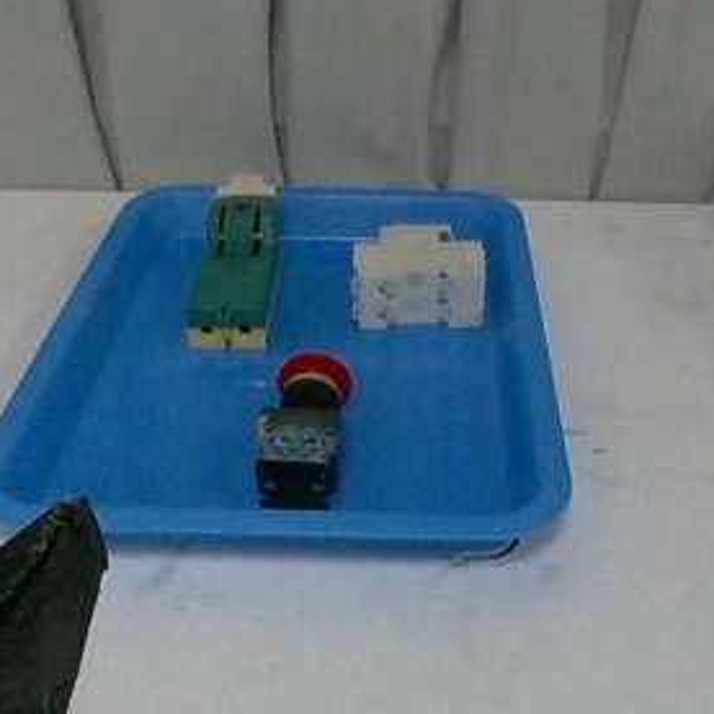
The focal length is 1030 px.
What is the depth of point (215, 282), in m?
0.611
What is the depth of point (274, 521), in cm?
43.6
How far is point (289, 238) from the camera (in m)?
0.717
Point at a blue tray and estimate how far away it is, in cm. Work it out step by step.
Location: (130, 421)
Edge pixels: (38, 357), (551, 374)
Span in pixels = √((551 - 38)² + (374 - 357)²) = 513 px
Actual span ≈ 26.3 cm
Depth = focal length · actual span / span in pixels = 1030 · 26.3 / 513 = 52.8 cm
